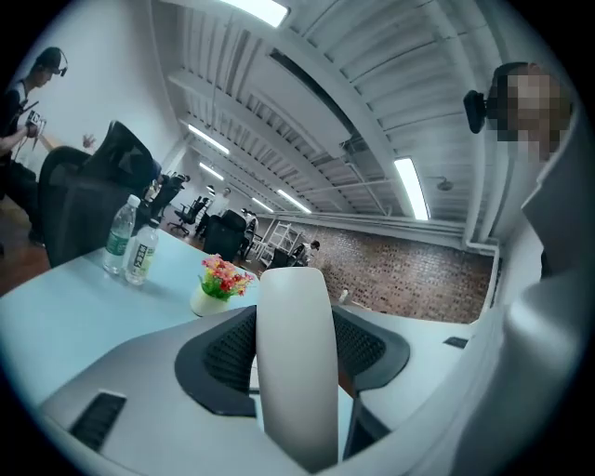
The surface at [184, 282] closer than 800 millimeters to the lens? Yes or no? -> yes
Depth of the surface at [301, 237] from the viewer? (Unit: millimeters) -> Somewhere near 5399 millimeters.
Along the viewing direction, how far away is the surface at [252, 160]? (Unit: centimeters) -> Its depth is about 392.1 centimeters.
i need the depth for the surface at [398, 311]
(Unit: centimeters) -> The camera is 211.3 centimeters from the surface at [398, 311].
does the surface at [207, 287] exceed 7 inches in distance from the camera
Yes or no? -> yes
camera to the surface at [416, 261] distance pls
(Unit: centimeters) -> It's about 227.8 centimeters away.
